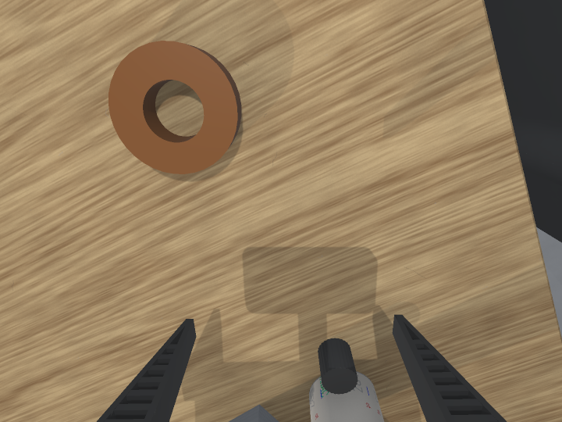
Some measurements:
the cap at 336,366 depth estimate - 0.236 m
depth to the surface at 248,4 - 0.178 m
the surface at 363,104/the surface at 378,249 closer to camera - the surface at 363,104
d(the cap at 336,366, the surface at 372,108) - 0.171 m
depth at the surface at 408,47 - 0.186 m
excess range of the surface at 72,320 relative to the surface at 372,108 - 0.058 m
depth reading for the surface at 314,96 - 0.195 m
